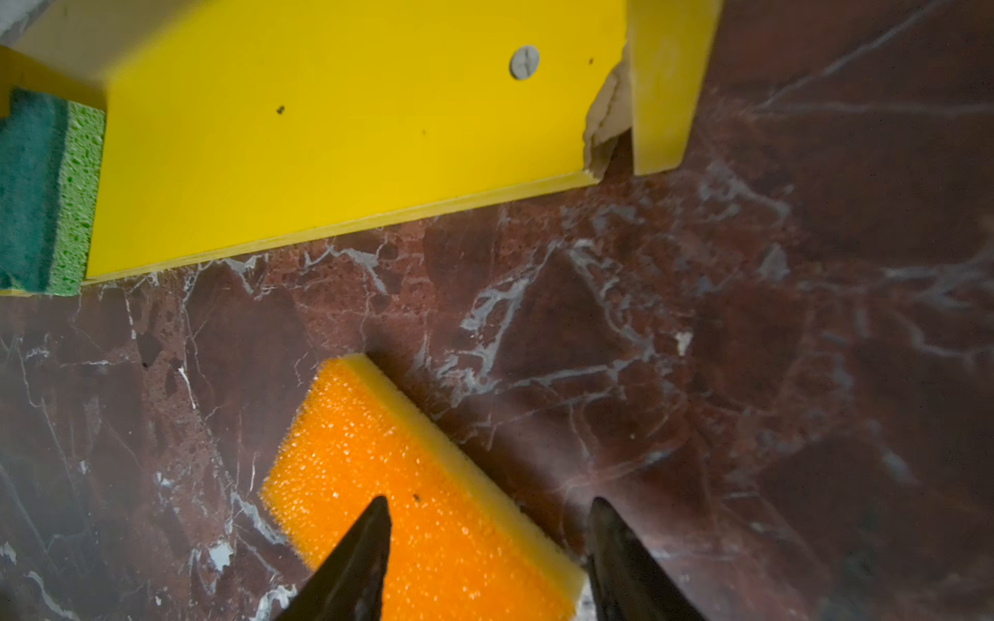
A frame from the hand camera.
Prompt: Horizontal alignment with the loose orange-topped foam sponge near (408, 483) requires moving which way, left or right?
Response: left

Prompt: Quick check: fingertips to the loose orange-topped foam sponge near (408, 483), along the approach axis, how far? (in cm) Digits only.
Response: 2.0

